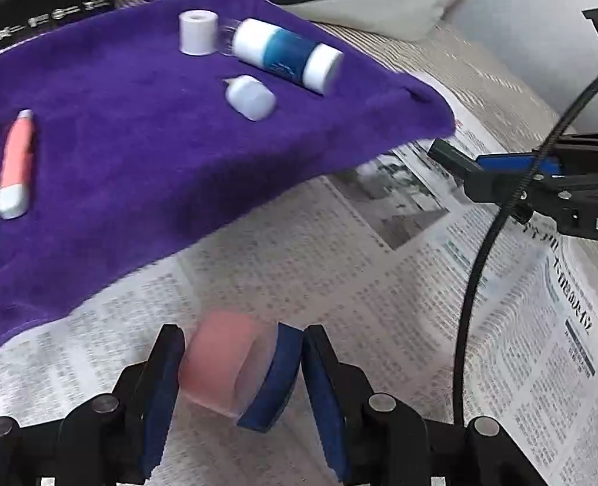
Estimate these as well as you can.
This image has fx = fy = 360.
more distant of the white-and-blue bottle at pixel column 286, row 55 / the purple towel at pixel column 130, row 164: white-and-blue bottle
pixel column 350, row 259 range from camera (m): 0.182
pixel column 183, row 241 distance from lens (m): 0.159
the small white roll at pixel column 198, row 33 depth estimate (m): 0.238
pixel column 25, row 23 depth estimate (m): 0.235
camera-to-blue lid at pixel column 275, row 383 distance (m): 0.103
Distance (the white cap at pixel column 251, row 99, the small white roll at pixel column 198, row 33) (m): 0.095
